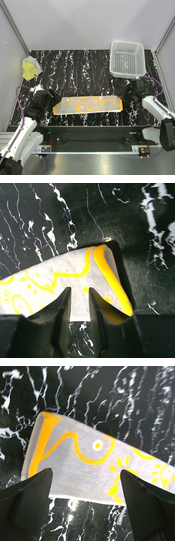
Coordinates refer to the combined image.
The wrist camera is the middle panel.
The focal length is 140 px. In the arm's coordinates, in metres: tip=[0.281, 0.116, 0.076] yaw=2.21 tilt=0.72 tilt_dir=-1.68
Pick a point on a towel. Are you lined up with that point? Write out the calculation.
Towel: at (54, 282)
Going straight down, the gripper lands at: (100, 273)
Gap right in the image ≈ -0.090 m
Gap up in the image ≈ -0.039 m
Image right, in the arm's axes = (cos(yaw), sin(yaw)) = (cos(2.21), sin(2.21)) = (-0.597, 0.803)
Image up, in the arm's axes = (-sin(yaw), cos(yaw)) = (-0.803, -0.597)
Move = gap right · image right + gap up · image up = -0.090 · (-0.597, 0.803) + (-0.039) · (-0.803, -0.597) = (0.085, -0.049) m
Goal = tip + move = (0.281, 0.116) + (0.085, -0.049) = (0.366, 0.067) m
Length of the move = √(0.085² + (-0.049)²) = 0.098 m
Lined up (within 0.02 m)? 0.098 ≥ 0.02, so no
